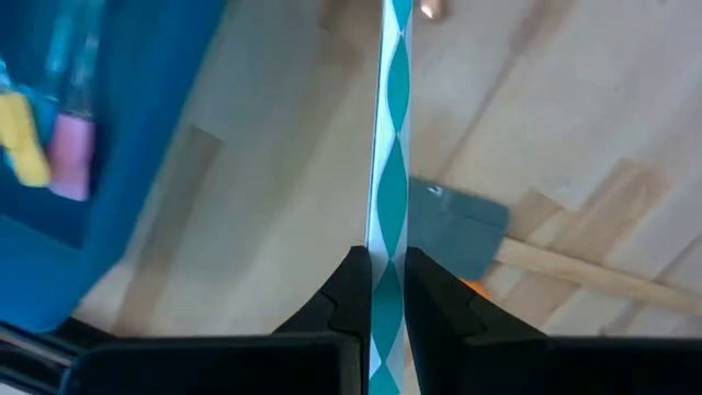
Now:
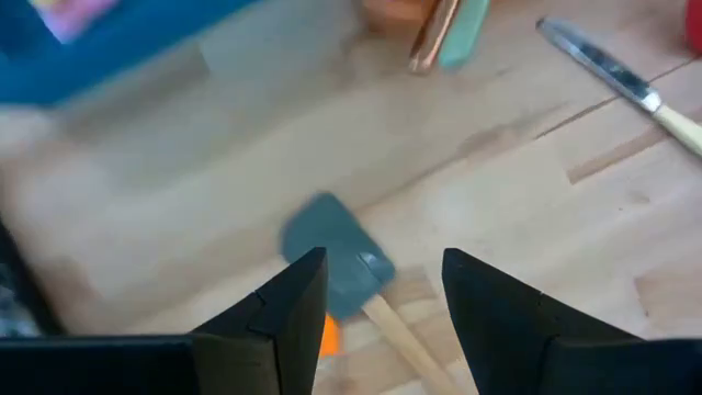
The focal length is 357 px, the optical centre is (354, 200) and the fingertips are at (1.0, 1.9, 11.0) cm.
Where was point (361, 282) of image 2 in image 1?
[481, 238]
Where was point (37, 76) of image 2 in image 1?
[95, 252]
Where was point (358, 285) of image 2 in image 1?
[479, 243]
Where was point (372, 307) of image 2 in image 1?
[502, 252]
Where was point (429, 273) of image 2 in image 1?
[543, 191]
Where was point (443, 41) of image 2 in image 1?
out of view
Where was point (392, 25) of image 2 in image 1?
out of view
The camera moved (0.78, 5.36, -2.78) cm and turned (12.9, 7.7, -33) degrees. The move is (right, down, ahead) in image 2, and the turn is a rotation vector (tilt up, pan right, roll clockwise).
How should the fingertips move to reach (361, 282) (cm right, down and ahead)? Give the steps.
In image 1: (481, 238)
Lens distortion: small
Corrected for the turn = (481, 238) rotated by (-12.9, -7.7, 33) degrees = (373, 369)
Parallax in y = 369 - 282 = 87 px
Pixels from centre = 369 - 200 = 169 px
Depth = (focal length × move down - pixels from centre × move ahead) / parallax = (357 × 5.36 - 169 × (-2.78)) / 87 = (1913.52 - (-469.82)) / 87 = 2383.34 / 87 = 27.4 cm
Right of the camera = (x - centre x) × depth / focal length = (361 - 354) × 27.4 / 357 = 0.5 cm
Down from the camera = (y - centre y) × depth / focal length = (282 - 200) × 27.4 / 357 = 6.3 cm
Offset = (right, down, depth) - fingertips = (0.5, 6.3, 27.4) - (1.0, 1.9, 11.0) = (-0.5, 4.4, 16.4) cm
Between the fingers? no
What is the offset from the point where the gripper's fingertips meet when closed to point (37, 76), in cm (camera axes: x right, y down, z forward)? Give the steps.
In image 1: (95, 252)
Lens distortion: small
Corrected for the turn = (95, 252) rotated by (-12.9, -7.7, 33) degrees = (4, 156)
Parallax in y = 156 - 76 = 80 px
Pixels from centre = 156 - 200 = -44 px
Depth = (focal length × move down - pixels from centre × move ahead) / parallax = (357 × 5.36 - (-44) × (-2.78)) / 80 = (1913.52 - 122.32) / 80 = 1791.2 / 80 = 22.4 cm
Right of the camera ≈ -20.2 cm
Down from the camera ≈ -7.9 cm
Offset = (right, down, depth) - fingertips = (-20.2, -7.9, 22.4) - (1.0, 1.9, 11.0) = (-21.2, -9.8, 11.4) cm
Between the fingers? no
